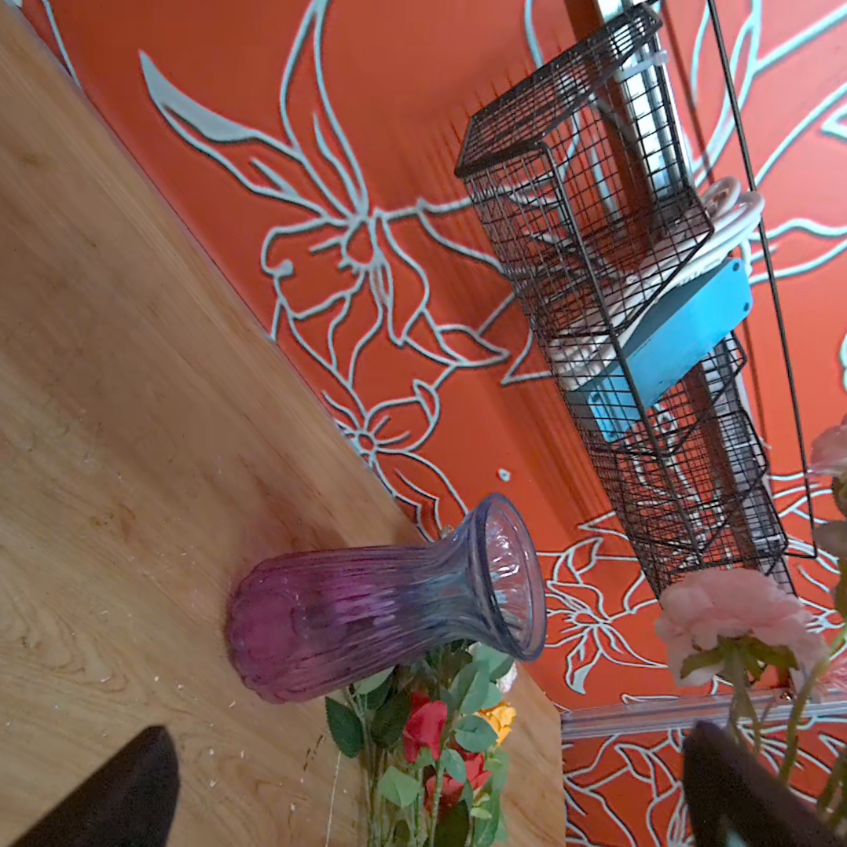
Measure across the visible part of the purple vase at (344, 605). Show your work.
Actual size: about 23.1 cm
Edges: (227, 626), (539, 572)
Size in pixels = sqrt((539 - 227)^2 + (626 - 572)^2) = 317 px
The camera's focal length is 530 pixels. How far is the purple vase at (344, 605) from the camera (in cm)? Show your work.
Distance = focal length * actual size / size in pixels = 530 * 23.1 / 317 = 38.6 cm
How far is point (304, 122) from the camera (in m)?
0.44
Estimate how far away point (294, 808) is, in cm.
40.9
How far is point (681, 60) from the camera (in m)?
0.38
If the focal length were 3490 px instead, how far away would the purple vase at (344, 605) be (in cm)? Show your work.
Distance = focal length * actual size / size in pixels = 3490 * 23.1 / 317 = 254.3 cm
